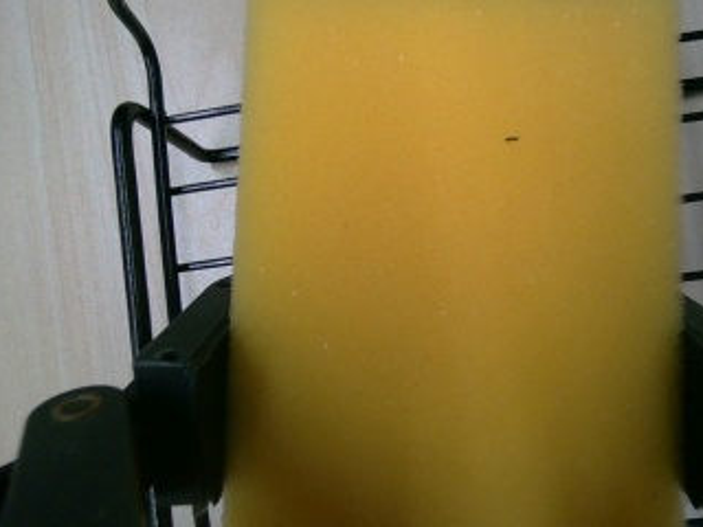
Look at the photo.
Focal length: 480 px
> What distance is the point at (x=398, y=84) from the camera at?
About 6.3 cm
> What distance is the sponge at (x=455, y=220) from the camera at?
About 6.0 cm
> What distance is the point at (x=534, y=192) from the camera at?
About 6.0 cm
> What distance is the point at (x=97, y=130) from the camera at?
About 15.5 cm
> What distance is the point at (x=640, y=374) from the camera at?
About 6.2 cm
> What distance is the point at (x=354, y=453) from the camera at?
About 6.3 cm
